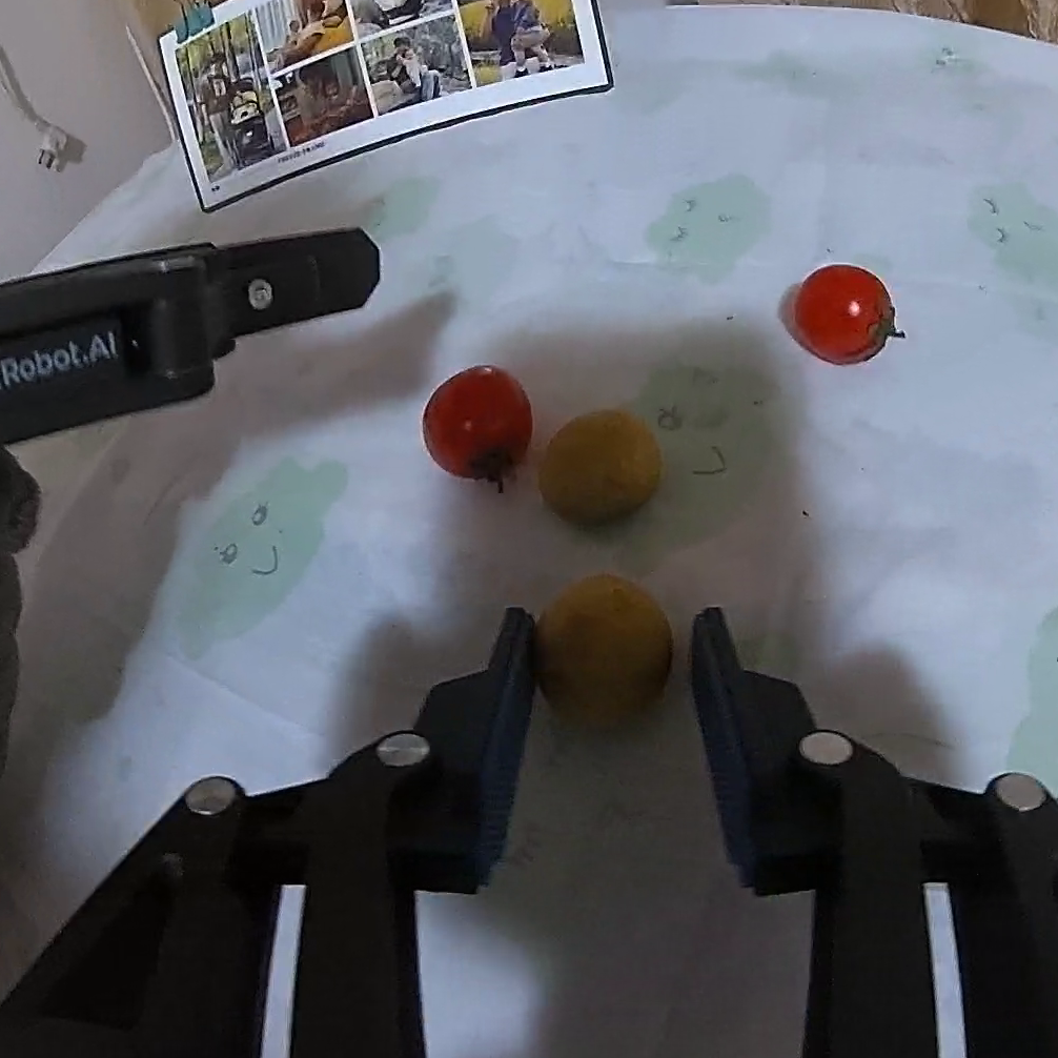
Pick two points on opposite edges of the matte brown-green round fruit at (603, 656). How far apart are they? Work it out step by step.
Physical size: about 2.9 cm
Opposite edges: (603, 574), (603, 726)
Apparent size = 726 - 574 = 152 px
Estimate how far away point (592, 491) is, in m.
0.141
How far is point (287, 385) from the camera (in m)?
0.210
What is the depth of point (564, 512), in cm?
14.6
